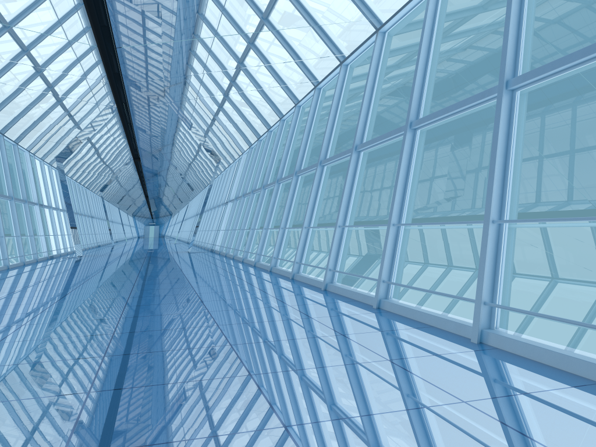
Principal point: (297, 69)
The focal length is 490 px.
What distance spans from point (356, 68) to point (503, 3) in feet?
72.4

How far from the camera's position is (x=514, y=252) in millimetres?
40679

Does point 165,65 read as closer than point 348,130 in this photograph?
Yes

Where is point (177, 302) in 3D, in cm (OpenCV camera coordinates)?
(-167, 322, 682)

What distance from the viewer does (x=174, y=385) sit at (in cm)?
314

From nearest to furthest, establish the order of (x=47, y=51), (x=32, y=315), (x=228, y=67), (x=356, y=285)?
(x=32, y=315)
(x=47, y=51)
(x=228, y=67)
(x=356, y=285)

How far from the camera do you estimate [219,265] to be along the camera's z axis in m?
13.7

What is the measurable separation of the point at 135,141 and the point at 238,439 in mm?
14267

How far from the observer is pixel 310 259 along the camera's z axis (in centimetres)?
2414

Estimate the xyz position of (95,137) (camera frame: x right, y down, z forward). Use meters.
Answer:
(-6.22, 2.08, 15.14)

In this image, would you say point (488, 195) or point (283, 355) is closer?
point (283, 355)

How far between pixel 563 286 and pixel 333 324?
152 feet

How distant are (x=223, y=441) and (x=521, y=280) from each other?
148ft

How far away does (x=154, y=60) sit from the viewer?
8.24 metres

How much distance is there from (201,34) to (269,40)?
142 cm

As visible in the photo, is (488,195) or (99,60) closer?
(488,195)

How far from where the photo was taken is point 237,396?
9.50 feet

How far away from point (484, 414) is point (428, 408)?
0.92 ft

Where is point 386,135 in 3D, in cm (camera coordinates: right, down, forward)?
(133, 99, 743)

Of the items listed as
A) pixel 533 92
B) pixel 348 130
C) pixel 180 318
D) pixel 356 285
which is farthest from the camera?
pixel 533 92

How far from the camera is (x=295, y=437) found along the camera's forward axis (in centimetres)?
229

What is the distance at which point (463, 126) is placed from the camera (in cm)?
4240

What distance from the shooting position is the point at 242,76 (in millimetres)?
10434
